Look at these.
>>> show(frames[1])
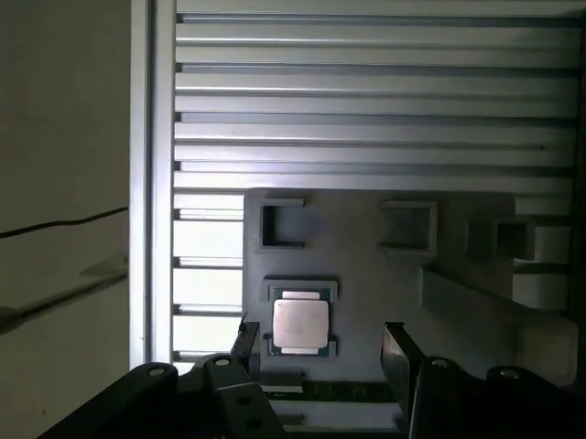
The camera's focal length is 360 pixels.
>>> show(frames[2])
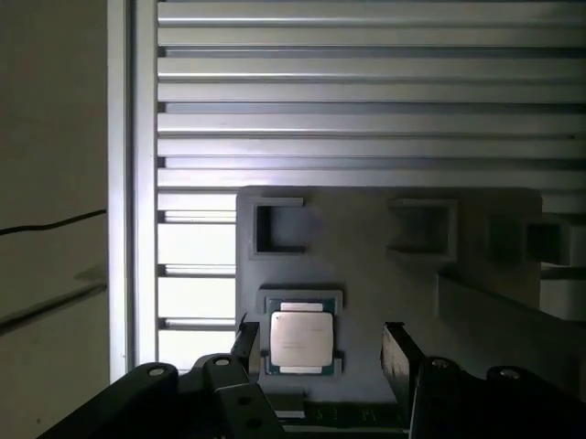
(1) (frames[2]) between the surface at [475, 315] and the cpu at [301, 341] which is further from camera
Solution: cpu at [301, 341]
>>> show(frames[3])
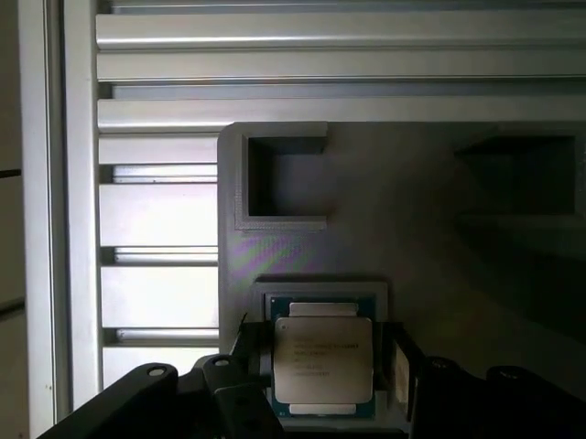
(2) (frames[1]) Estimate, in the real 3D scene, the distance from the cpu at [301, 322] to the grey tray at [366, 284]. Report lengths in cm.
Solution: 6.0
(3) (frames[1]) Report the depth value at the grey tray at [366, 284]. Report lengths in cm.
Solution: 29.0
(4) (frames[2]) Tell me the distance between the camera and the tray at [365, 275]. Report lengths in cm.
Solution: 25.7
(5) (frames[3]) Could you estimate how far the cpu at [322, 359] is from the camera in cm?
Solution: 15.3
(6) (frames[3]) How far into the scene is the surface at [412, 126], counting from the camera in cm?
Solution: 16.5
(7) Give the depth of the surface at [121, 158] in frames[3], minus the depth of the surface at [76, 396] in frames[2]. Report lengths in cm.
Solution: -95.3
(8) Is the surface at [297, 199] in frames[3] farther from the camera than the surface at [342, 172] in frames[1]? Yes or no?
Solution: No
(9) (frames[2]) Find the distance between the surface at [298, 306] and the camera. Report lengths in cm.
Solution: 24.5
